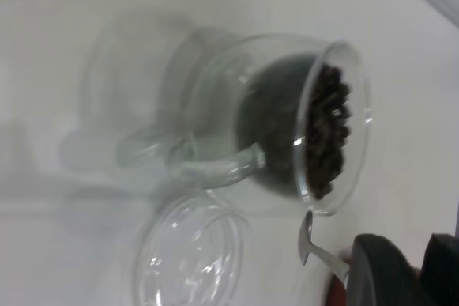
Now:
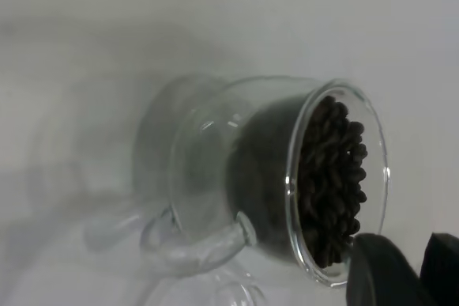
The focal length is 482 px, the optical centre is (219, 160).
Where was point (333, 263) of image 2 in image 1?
[326, 198]
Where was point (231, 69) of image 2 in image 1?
[245, 29]
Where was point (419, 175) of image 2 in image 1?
[381, 156]
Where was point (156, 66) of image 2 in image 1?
[187, 12]
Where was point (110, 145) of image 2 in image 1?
[144, 77]
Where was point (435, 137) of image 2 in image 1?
[398, 125]
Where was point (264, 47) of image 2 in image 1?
[273, 13]
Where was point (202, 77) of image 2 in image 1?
[221, 30]
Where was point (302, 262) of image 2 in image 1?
[304, 190]
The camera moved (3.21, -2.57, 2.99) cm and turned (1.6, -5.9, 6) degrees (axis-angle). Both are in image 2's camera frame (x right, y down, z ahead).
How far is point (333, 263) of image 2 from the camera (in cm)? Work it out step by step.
In image 1: (326, 198)
Lens distortion: small
Corrected for the turn = (326, 198) rotated by (-1.6, 5.9, -6) degrees = (384, 198)
Parallax in y = 198 - 263 = -65 px
Pixels from centre = 198 - 160 = 38 px
Depth = (focal length * move down - pixels from centre * move ahead) / parallax = (482 * (-2.57) - 38 * 2.99) / (-65) = (-1238.74 - 113.62) / (-65) = -1352.36 / (-65) = 20.8 cm
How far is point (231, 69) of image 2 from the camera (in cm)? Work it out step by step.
In image 1: (245, 29)
Lens distortion: small
Corrected for the turn = (245, 29) rotated by (-1.6, 5.9, -6) degrees = (282, 38)
Parallax in x = 282 - 231 = 51 px
Pixels from centre = 282 - 219 = 63 px
Depth = (focal length * move right - pixels from centre * move ahead) / parallax = (482 * 3.21 - 63 * 2.99) / 51 = (1547.22 - 188.37) / 51 = 1358.85 / 51 = 26.6 cm
